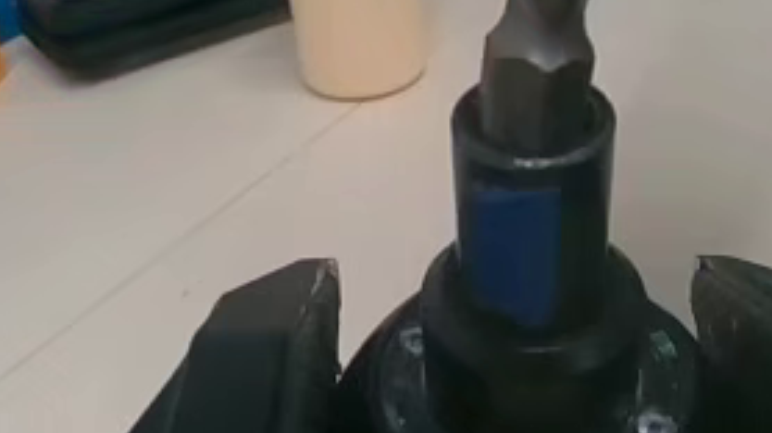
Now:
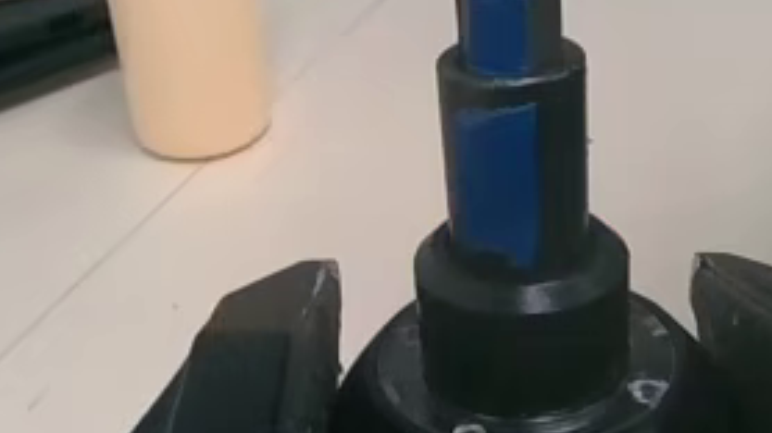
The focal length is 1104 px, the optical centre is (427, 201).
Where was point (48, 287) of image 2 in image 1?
[209, 202]
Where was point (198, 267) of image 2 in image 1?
[336, 196]
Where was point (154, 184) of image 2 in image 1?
[313, 120]
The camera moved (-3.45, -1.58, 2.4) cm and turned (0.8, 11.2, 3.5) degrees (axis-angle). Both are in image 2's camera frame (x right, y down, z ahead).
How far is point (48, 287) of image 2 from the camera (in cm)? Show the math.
Same point in image 1: (209, 202)
Lens distortion: small
With the camera's turn undone = (209, 202) rotated by (-0.8, -11.2, -3.5) degrees = (-26, 239)
Disparity in x = -26 - 48 = -74 px
Pixels from centre = -26 - 427 = -453 px
Depth = (focal length * move right - pixels from centre * move ahead) / disparity = (1104 * (-3.45) - (-453) * 2.4) / (-74) = (-3808.8 - (-1087.2)) / (-74) = -2721.6 / (-74) = 36.8 cm
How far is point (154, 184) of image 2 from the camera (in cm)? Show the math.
Same point in image 1: (313, 120)
Lens distortion: small
With the camera's turn undone = (313, 120) rotated by (-0.8, -11.2, -3.5) degrees = (83, 147)
Disparity in x = 83 - 154 = -71 px
Pixels from centre = 83 - 427 = -344 px
Depth = (focal length * move right - pixels from centre * move ahead) / disparity = (1104 * (-3.45) - (-344) * 2.4) / (-71) = (-3808.8 - (-825.6)) / (-71) = -2983.2 / (-71) = 42.0 cm
